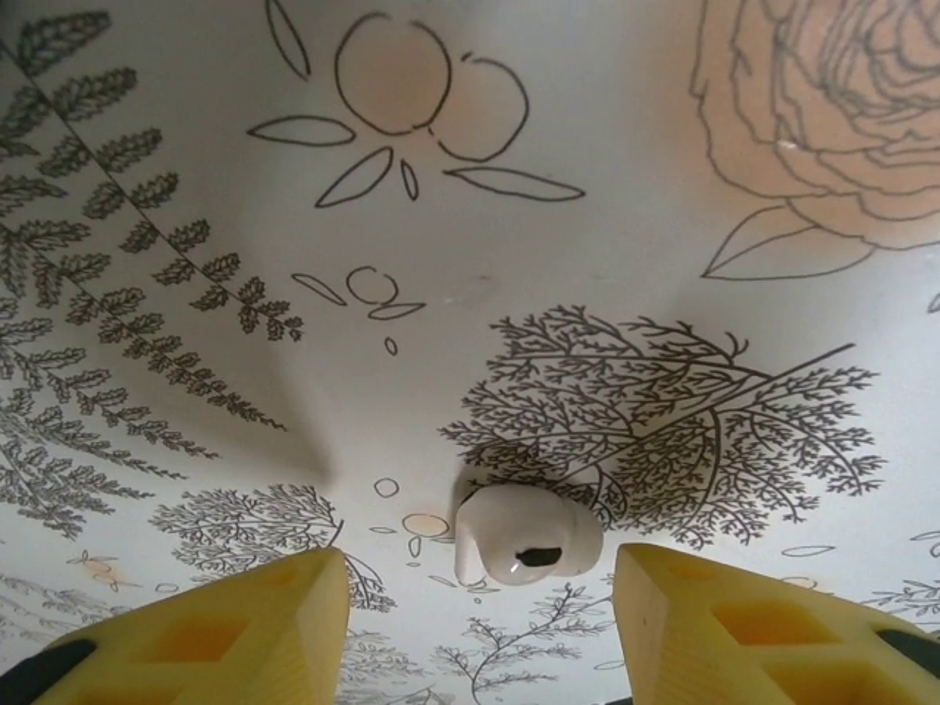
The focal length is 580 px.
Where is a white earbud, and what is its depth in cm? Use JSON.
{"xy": [520, 535], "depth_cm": 8.7}
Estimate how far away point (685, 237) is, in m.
0.06
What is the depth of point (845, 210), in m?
0.05
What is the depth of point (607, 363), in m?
0.07
